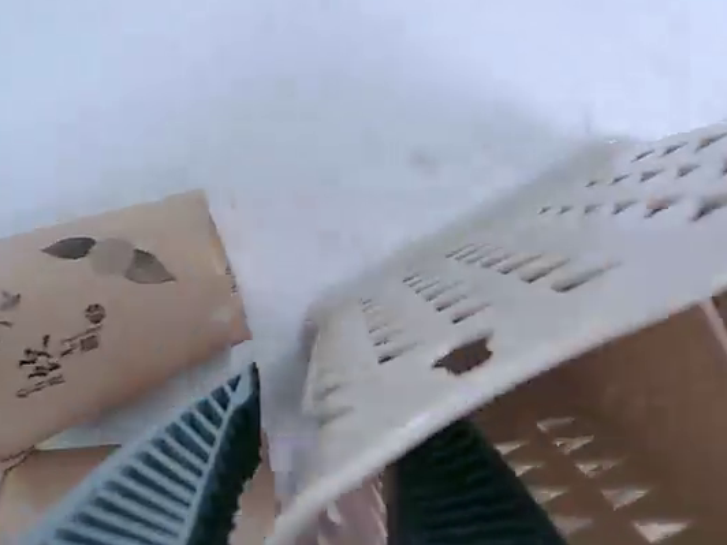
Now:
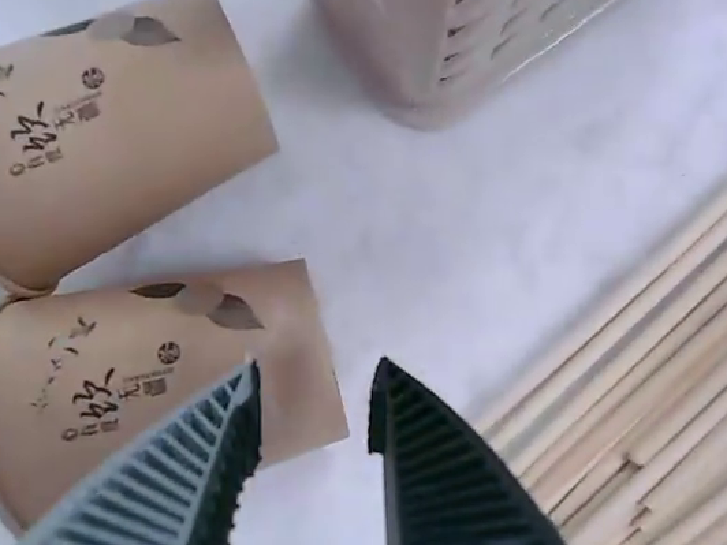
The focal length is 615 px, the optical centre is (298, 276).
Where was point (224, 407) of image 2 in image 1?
on the gripper
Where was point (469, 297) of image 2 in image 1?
hidden
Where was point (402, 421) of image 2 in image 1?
on the gripper
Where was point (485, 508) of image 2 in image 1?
on the gripper
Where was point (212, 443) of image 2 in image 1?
on the gripper
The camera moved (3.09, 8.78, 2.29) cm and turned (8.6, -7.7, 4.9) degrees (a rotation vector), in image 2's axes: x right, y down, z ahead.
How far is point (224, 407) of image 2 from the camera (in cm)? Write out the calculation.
Same point in image 1: it moves with the camera, so can't triangulate
Depth by eye ≈ 11.7 cm
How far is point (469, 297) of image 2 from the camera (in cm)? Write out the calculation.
Same point in image 1: hidden, so can't triangulate
Depth by eye ≈ 19.4 cm
